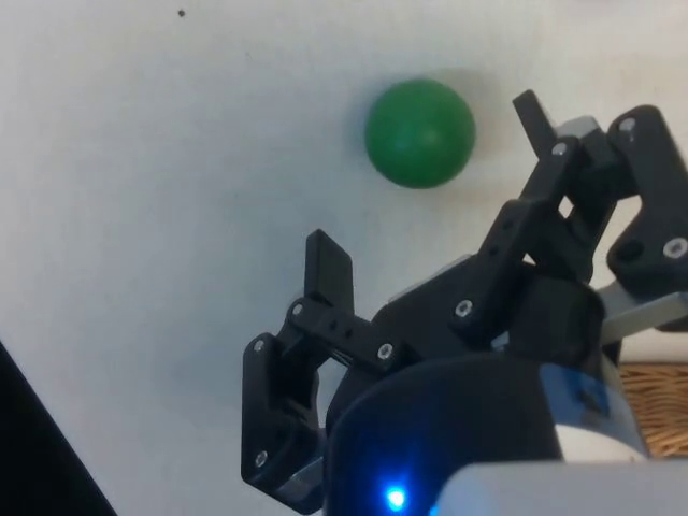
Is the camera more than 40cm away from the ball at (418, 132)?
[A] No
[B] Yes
A
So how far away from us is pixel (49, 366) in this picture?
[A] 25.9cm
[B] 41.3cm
B
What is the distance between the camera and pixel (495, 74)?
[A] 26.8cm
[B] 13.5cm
A
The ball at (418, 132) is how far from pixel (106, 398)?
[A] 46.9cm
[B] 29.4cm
B
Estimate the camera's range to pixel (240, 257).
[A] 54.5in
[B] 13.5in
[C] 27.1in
B
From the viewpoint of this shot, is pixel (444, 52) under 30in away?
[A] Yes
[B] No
A
